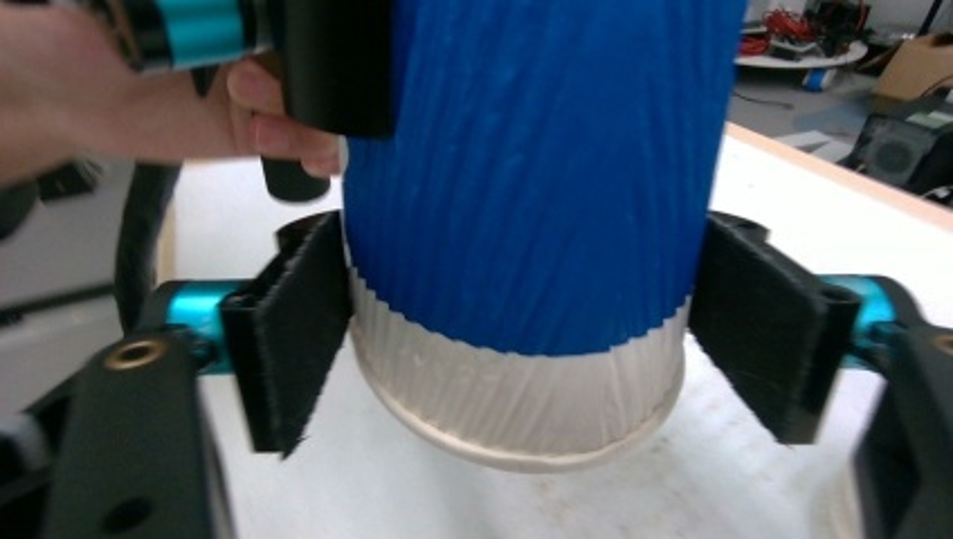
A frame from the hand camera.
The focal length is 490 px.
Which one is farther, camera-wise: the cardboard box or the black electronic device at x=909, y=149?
The cardboard box
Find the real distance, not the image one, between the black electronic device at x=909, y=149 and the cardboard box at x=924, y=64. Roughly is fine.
147 centimetres
